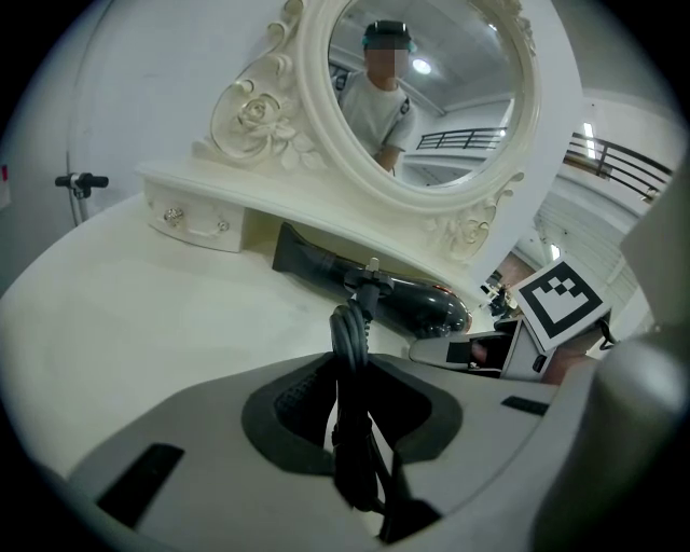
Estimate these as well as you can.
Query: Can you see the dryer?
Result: yes
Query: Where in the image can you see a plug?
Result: x=371, y=280
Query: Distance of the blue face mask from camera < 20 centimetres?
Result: not in frame
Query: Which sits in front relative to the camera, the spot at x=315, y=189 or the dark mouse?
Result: no dark mouse in this image
